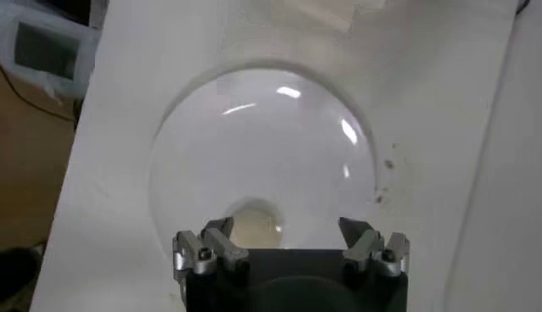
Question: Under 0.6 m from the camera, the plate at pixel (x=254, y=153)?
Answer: Yes.

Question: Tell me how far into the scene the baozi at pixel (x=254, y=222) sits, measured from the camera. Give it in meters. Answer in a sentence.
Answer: Its depth is about 0.398 m.

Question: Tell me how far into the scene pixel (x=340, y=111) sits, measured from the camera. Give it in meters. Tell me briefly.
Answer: 0.387 m or so.

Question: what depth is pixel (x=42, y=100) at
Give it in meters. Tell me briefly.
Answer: 0.947 m from the camera.

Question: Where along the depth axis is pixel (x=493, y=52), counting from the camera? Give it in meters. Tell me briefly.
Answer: 0.438 m, roughly.

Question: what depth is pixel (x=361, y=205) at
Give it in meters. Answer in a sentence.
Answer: That's 0.413 m.

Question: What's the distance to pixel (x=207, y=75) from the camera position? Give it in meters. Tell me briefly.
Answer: Approximately 0.387 m.

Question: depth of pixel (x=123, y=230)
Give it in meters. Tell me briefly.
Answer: Roughly 0.379 m.

